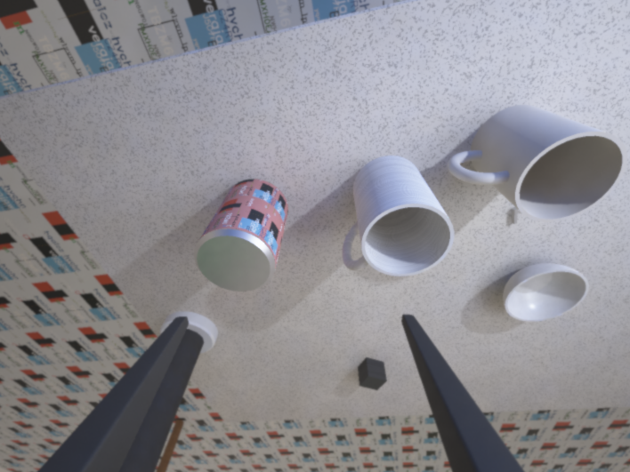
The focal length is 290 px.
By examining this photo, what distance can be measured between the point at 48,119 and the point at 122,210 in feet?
0.375

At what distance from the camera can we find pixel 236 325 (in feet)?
1.595

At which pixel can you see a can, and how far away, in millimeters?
(244,236), 243 millimeters

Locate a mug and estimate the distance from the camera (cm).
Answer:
[399, 229], 31.9 cm

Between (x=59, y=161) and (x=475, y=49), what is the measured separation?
443 millimetres

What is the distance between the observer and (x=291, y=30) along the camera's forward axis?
24.9 centimetres

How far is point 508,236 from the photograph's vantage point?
0.363 metres

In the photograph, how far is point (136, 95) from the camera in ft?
0.932

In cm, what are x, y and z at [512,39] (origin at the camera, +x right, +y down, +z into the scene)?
(16.8, -16.7, 24.7)

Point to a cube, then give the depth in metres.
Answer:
(372, 373), 0.500 metres

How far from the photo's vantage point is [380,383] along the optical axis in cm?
50.6

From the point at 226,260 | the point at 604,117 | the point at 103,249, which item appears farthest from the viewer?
the point at 103,249

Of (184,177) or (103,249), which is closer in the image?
(184,177)

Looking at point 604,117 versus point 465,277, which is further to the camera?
point 465,277

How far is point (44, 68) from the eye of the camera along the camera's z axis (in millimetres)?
956

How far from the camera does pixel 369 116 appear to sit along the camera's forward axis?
28.7 cm

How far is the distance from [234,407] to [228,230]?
0.580 meters

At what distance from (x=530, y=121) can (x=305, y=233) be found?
249 millimetres

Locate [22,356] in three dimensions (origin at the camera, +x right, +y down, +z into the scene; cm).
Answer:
(-201.5, 83.3, 199.3)

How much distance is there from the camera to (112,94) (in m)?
0.284

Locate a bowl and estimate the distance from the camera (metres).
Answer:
(544, 292), 0.404 metres
